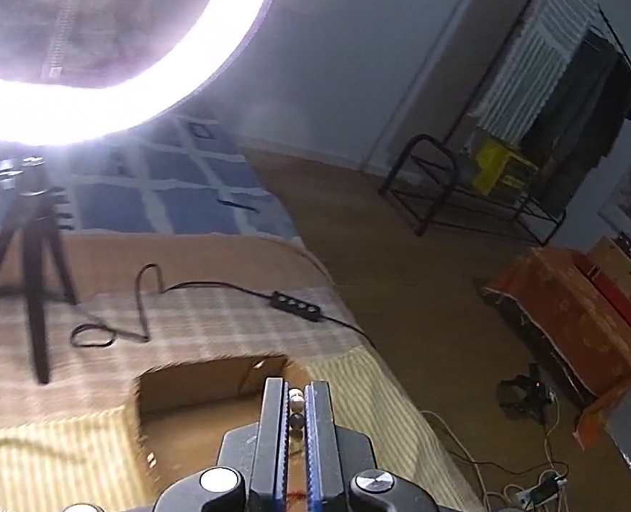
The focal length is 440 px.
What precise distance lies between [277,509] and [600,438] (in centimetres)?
180.9

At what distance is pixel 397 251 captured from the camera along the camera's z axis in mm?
1736

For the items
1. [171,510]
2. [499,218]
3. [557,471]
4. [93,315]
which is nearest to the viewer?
[171,510]

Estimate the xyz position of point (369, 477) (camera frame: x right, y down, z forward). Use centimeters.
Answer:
(1.1, 4.2, 7.7)

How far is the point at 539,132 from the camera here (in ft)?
6.999

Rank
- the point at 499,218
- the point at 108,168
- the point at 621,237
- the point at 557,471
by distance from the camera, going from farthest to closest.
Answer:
the point at 499,218 > the point at 621,237 > the point at 557,471 > the point at 108,168

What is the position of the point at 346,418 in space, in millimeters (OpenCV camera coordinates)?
(37, 181, 476)

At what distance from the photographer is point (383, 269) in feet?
5.167

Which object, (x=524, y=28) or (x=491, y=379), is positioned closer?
(x=491, y=379)

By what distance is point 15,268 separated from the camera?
424 mm

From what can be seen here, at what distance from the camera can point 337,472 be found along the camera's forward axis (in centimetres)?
8.0

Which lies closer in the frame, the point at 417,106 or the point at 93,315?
the point at 93,315

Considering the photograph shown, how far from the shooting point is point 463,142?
242.4 centimetres

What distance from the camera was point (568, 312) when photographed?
1.489m

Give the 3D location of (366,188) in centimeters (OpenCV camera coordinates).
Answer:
(24.9, -33.2, 215.0)

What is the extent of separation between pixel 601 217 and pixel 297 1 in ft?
8.746

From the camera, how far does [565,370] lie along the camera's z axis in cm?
150.8

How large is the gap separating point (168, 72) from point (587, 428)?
1.675 m

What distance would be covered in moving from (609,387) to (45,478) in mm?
1710

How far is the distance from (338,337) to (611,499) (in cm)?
131.5

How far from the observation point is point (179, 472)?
334mm

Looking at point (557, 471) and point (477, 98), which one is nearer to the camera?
point (557, 471)

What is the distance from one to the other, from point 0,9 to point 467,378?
1368 mm
